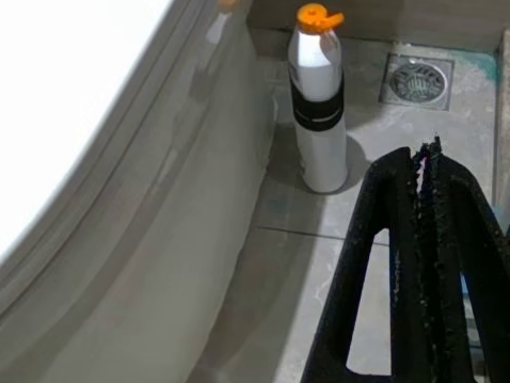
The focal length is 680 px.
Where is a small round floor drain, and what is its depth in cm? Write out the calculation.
Pixel: (414, 81)
Opposite edges: (388, 82), (444, 82)
Size in the image = 444 - 388 = 56 px
Real size: about 7.9 cm
Distance = focal length * real size / size in the image = 680 * 7.9 / 56 = 95.9 cm
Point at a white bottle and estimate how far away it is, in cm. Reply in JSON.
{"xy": [315, 44], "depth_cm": 68.6}
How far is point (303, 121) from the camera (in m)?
0.766
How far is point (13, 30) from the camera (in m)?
0.426
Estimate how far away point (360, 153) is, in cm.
90.2
